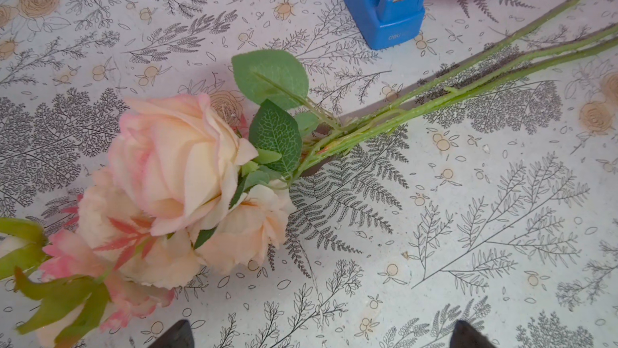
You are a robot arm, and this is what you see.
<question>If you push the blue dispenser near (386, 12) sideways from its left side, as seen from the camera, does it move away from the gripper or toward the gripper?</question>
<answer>away from the gripper</answer>
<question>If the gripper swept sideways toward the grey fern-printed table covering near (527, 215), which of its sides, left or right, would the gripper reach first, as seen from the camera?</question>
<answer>left</answer>
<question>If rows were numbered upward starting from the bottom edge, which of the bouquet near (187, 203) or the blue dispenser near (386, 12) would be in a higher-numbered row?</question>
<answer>the blue dispenser</answer>
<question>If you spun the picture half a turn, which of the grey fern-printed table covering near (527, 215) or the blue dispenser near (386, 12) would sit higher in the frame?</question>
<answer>the grey fern-printed table covering</answer>
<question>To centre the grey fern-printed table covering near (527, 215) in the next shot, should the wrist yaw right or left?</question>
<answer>right</answer>
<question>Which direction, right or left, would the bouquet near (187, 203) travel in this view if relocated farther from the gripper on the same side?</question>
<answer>left</answer>
